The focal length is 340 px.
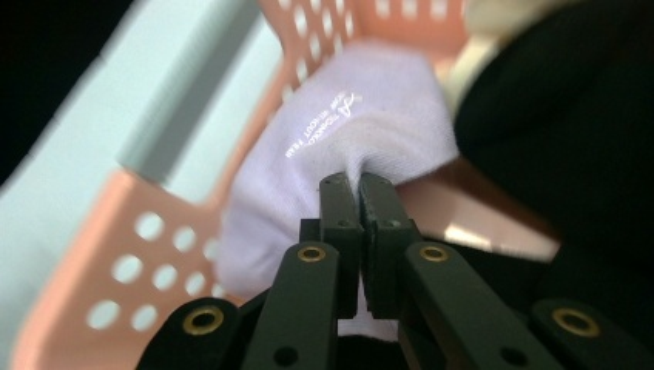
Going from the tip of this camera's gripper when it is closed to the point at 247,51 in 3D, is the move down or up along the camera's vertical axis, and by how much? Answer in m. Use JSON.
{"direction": "up", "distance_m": 0.059}

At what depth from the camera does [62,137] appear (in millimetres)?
312

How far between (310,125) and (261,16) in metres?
0.05

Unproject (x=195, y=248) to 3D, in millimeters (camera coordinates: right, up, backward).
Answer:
(-52, -26, -133)

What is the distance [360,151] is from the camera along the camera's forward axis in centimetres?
11.2

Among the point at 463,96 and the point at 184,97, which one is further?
the point at 463,96

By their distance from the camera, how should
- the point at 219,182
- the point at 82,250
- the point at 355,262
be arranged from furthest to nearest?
the point at 219,182
the point at 82,250
the point at 355,262

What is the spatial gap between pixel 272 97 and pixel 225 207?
5.2cm

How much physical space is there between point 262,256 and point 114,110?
261 mm

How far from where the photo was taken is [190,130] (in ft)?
0.39

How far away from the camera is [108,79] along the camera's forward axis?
0.33 meters

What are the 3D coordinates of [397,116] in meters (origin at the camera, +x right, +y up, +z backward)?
(0.028, 0.027, -0.132)

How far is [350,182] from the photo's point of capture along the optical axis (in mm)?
109

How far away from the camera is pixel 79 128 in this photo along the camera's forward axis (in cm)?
31.0

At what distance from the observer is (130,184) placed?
0.11 m

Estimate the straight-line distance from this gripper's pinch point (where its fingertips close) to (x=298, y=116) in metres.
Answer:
0.05

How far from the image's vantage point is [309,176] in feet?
0.40

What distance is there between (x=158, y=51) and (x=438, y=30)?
0.27 metres

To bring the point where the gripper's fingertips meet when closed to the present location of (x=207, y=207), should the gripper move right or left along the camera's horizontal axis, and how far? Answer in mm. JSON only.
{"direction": "left", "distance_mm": 56}

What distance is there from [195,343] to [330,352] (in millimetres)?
21

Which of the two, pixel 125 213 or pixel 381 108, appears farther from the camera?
pixel 381 108

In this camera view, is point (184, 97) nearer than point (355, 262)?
No

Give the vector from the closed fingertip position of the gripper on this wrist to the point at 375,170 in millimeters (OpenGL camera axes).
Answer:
(8, 12, -6)

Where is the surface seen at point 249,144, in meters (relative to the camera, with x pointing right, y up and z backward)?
(-0.032, 0.017, -0.137)

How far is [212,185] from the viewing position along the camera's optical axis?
13.4 cm

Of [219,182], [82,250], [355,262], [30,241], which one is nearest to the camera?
[355,262]

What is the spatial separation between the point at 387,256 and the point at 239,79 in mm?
94
